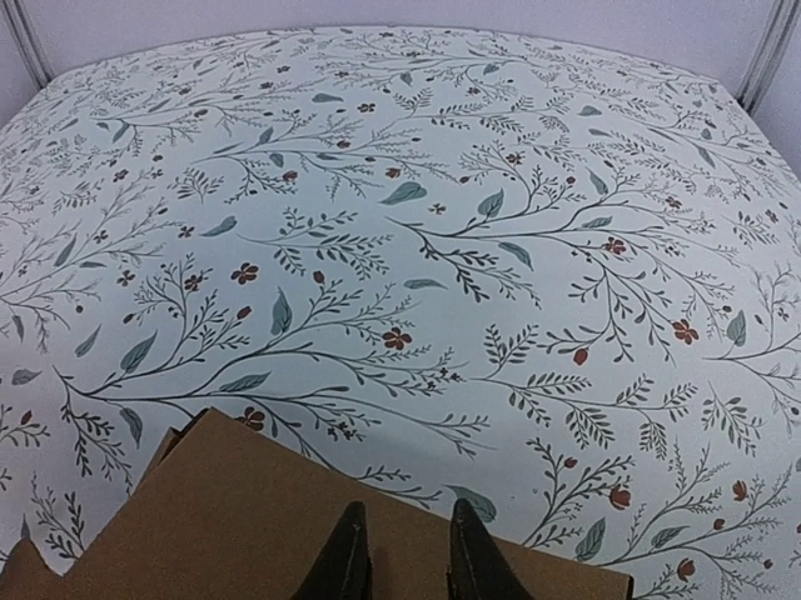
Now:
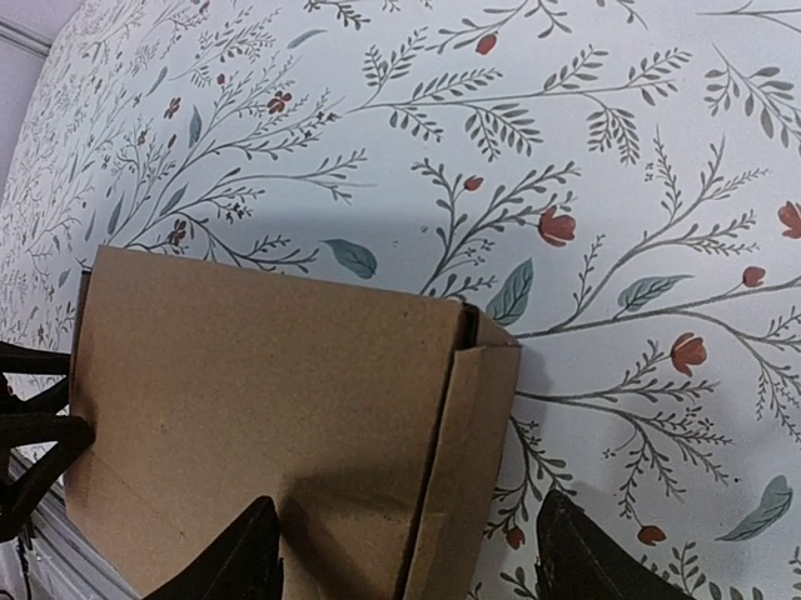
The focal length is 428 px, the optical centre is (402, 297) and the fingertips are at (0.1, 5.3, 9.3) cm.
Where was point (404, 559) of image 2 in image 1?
out of view
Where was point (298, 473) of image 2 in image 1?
out of view
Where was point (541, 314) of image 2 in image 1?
[609, 552]
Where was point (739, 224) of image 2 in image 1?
[713, 495]
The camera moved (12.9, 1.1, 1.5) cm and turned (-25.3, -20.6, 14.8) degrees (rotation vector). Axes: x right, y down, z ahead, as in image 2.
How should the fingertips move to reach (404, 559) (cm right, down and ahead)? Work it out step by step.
In image 1: out of view, so can't triangulate
Depth ≈ 8.0 cm
Right of the camera ≈ 0.1 cm
Down from the camera ≈ 5.6 cm
From the fingertips = (right, down, depth) − fingertips = (0.1, 5.6, 8.0) − (0.1, 5.3, 9.3) = (0.0, 0.3, -1.3) cm
If I closed now, would that point be between the fingertips? yes
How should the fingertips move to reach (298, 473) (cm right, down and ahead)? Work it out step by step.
In image 1: out of view, so can't triangulate
Depth ≈ 9.5 cm
Right of the camera ≈ -2.5 cm
Down from the camera ≈ 4.3 cm
From the fingertips = (right, down, depth) − fingertips = (-2.5, 4.3, 9.5) − (0.1, 5.3, 9.3) = (-2.6, -1.0, 0.2) cm
If I closed now, would that point be between the fingertips? maybe
